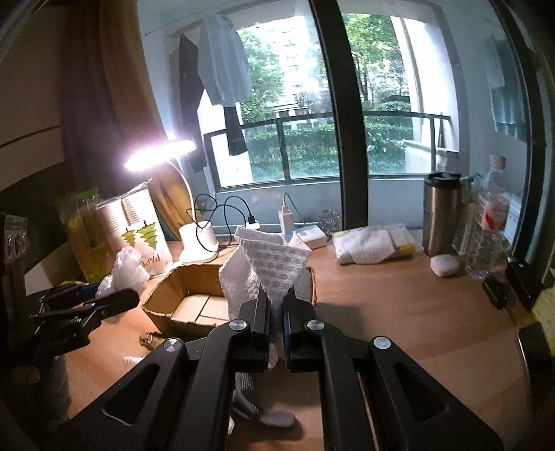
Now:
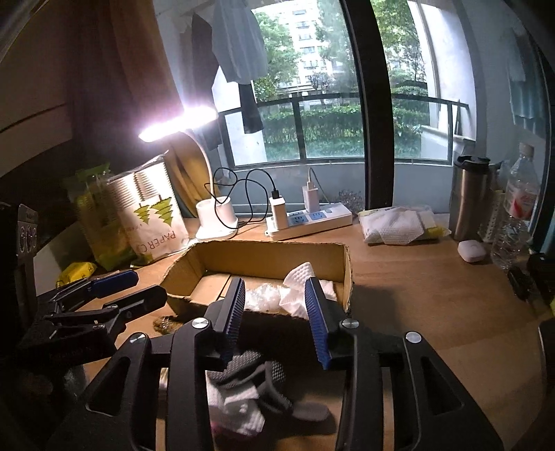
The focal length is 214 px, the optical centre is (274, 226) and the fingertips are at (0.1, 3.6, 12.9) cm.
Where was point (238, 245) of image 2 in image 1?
[216, 269]
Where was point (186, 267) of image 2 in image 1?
[168, 289]
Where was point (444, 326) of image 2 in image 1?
[414, 339]
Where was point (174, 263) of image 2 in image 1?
[158, 284]
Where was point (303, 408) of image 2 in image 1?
[271, 415]
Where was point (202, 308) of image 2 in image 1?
[182, 325]
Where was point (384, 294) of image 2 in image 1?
[353, 310]
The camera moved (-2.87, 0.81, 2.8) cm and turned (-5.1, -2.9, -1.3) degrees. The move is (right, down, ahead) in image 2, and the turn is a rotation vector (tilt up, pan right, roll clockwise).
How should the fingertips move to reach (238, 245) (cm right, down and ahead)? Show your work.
Same point in image 1: (216, 269)
Lens distortion: too large to triangulate
Estimated depth ≈ 34.7 cm
Right of the camera = (x - centre x) · depth / focal length = (238 - 274) · 34.7 / 214 = -5.8 cm
Down from the camera = (y - centre y) · depth / focal length = (245 - 226) · 34.7 / 214 = 3.1 cm
Offset = (right, down, depth) - fingertips = (-5.8, 3.1, 34.7) - (0.1, 3.6, 12.9) = (-5.9, -0.5, 21.8) cm
Between the fingers? no
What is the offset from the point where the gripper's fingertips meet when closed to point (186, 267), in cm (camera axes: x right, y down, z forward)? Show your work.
Same point in image 1: (168, 289)
Lens distortion: too large to triangulate
Estimated depth ≈ 33.9 cm
Right of the camera ≈ -15.1 cm
Down from the camera ≈ 7.0 cm
Offset = (right, down, depth) - fingertips = (-15.1, 7.0, 33.9) - (0.1, 3.6, 12.9) = (-15.2, 3.4, 21.0) cm
Between the fingers? no
